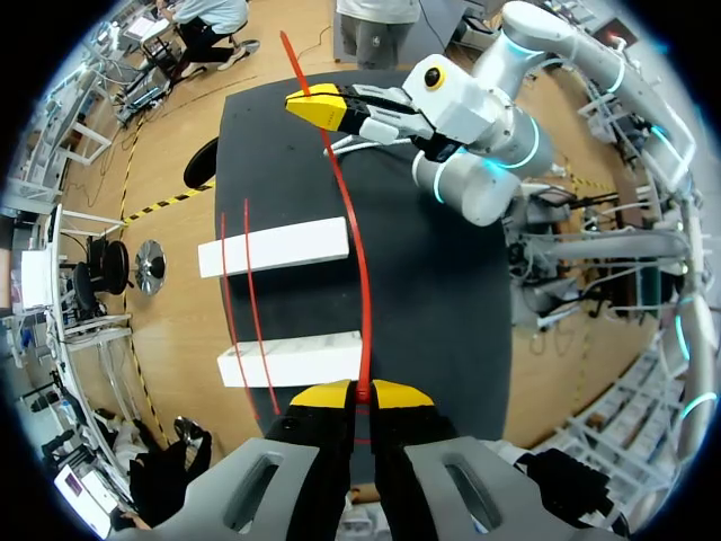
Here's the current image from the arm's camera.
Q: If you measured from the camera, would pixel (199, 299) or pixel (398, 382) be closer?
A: Going with pixel (398, 382).
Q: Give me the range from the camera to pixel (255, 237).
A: Roughly 0.370 m.
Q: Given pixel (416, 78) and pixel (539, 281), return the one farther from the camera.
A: Pixel (539, 281) is the farther one.
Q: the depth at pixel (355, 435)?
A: Approximately 0.506 m.
